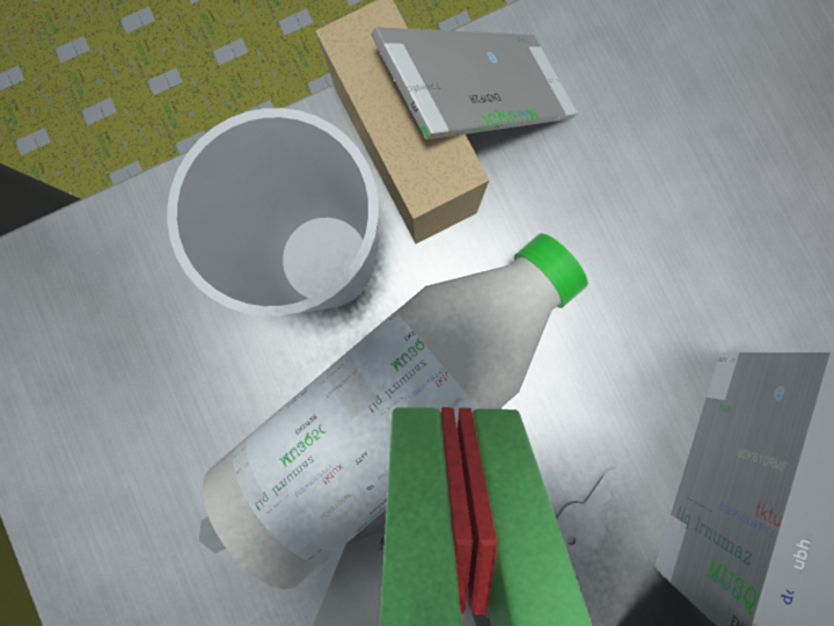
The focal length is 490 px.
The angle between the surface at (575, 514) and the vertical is 90 degrees.
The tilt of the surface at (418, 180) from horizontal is 0 degrees.
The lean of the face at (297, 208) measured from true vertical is 7 degrees.
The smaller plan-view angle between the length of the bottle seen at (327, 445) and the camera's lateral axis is 40 degrees.
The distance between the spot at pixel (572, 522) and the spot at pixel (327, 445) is 0.124 m.
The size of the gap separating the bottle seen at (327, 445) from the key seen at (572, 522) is 0.062 m.
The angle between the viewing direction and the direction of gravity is 5 degrees.
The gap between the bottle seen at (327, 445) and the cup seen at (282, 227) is 0.016 m.
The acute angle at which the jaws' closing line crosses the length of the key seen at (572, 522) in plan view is 55 degrees.
